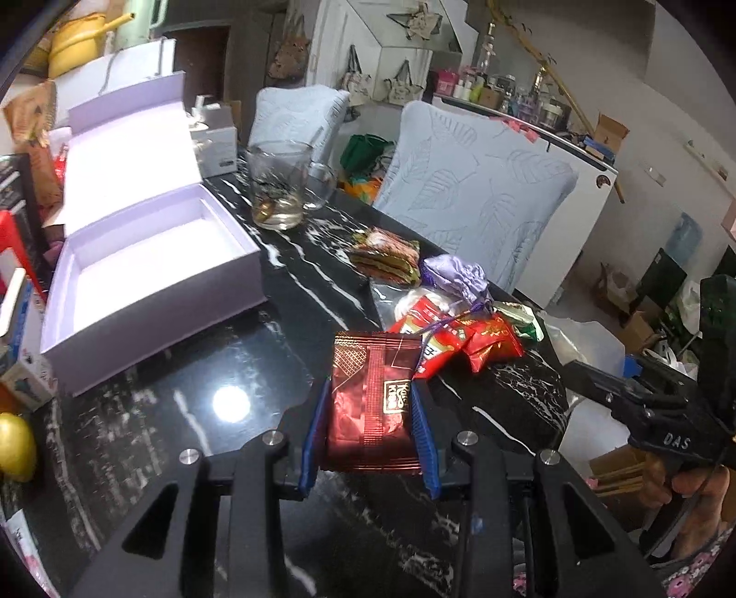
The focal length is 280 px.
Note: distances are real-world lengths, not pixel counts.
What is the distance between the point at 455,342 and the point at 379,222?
249 millimetres

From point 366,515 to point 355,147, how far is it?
2.236m

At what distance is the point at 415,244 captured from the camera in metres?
0.334

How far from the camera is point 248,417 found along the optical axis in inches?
6.97

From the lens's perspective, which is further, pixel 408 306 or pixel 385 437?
pixel 408 306

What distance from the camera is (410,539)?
0.132 m

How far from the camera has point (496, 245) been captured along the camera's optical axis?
54.1cm

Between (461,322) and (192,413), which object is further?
(461,322)

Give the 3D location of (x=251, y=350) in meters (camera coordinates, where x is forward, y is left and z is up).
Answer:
(0.218, 0.094, -0.033)

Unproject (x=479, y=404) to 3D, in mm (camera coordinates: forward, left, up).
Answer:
(214, -94, -78)

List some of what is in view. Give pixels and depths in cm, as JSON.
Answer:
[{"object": "red packet", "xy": [372, 400], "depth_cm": 11.3}, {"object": "black table", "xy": [184, 414], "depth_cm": 16.5}]

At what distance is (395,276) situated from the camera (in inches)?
10.87

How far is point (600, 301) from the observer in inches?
68.70

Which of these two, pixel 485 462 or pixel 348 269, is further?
pixel 348 269

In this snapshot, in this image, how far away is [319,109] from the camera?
2.061ft

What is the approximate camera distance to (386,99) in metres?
1.937

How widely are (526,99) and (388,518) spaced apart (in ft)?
6.454

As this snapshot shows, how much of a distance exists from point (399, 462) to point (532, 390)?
195mm
